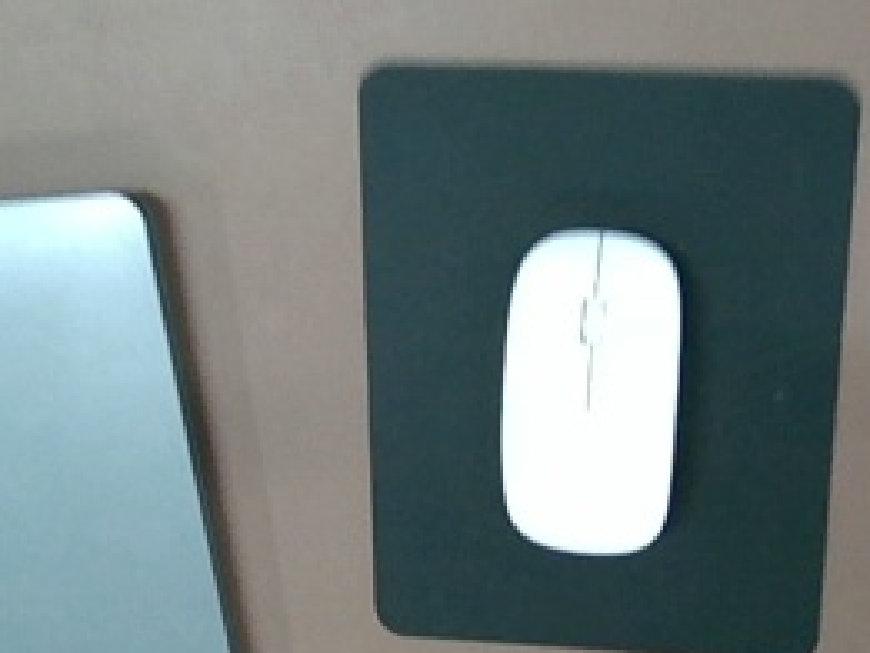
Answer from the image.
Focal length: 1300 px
A grasp on the white mouse requires a jaw opening of about 6 cm.
The physical length of the white mouse comes to roughly 11 cm.
